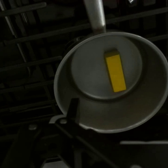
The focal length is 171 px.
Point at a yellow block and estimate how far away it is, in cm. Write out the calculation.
Pixel: (116, 71)
Edge pixels: (111, 51), (119, 91)
Size in pixels = √((119 - 111)² + (91 - 51)²) = 41 px
Actual size ≈ 8.4 cm
Depth = focal length × actual size / size in pixels = 171 × 8.4 / 41 = 35.0 cm
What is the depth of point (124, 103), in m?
0.385
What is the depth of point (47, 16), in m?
0.326
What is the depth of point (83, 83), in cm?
37.5
